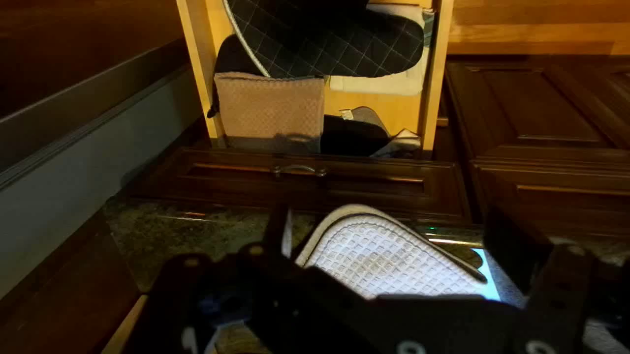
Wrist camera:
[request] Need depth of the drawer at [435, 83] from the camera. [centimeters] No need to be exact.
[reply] 60 cm
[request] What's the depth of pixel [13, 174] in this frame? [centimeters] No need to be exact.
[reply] 43 cm
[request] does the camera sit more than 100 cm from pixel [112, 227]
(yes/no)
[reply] no
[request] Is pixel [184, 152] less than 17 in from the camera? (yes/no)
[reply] no
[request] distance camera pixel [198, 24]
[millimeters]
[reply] 640 mm
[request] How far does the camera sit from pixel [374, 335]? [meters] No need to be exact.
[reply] 0.07 m
